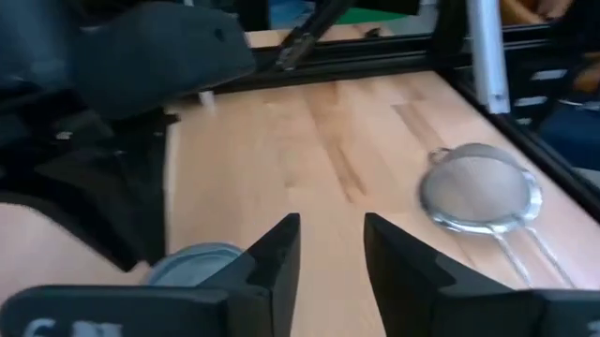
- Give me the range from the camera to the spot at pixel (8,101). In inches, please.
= 4.2
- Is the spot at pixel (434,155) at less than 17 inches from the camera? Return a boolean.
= True
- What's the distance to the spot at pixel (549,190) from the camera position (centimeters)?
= 26.5
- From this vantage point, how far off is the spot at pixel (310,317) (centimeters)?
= 18.9
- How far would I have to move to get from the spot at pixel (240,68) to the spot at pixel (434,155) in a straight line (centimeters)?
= 23.1
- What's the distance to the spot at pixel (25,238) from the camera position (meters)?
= 0.226
